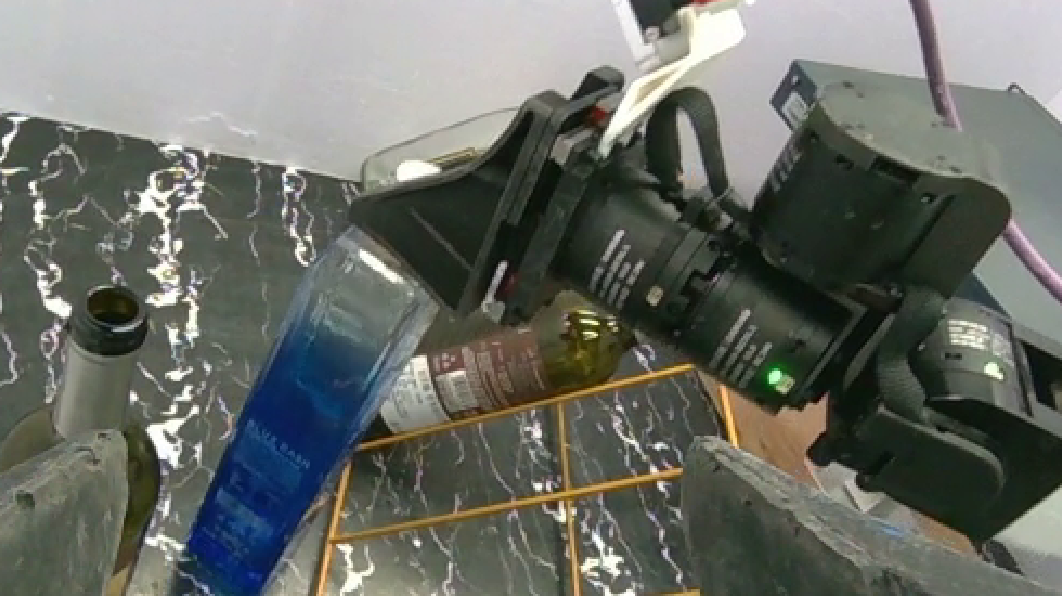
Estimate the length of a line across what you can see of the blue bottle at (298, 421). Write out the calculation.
Physical span: about 6.1 cm
Endpoints: (251, 392), (349, 452)
Apparent span = sqrt((349 - 251)^2 + (452 - 392)^2) = 115 px
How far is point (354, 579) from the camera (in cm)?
64.8
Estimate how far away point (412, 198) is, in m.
0.402
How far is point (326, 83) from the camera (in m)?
0.878
